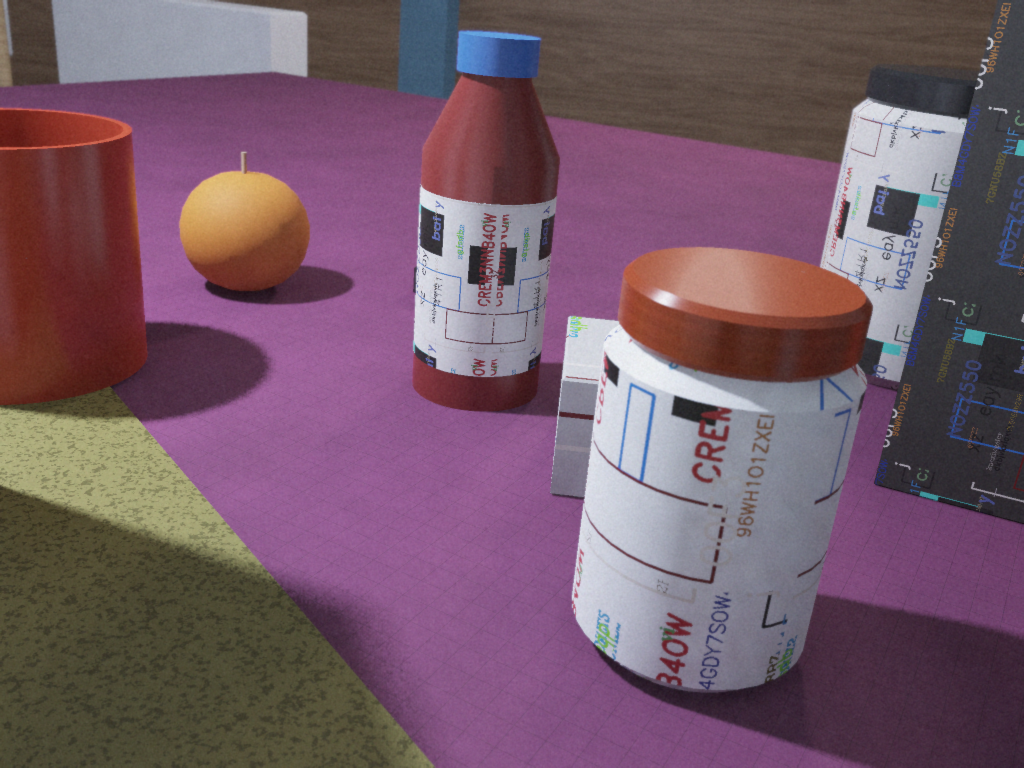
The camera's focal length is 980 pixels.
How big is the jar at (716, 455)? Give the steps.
Physical size ≈ 11.0 cm
Edge pixels: (670, 687), (757, 252)
Size in the image = √((757 - 670)² + (687 - 252)²) = 444 px
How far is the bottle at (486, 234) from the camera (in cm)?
36.4
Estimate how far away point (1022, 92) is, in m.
0.296
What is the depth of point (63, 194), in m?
0.338
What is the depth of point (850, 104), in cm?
284.7
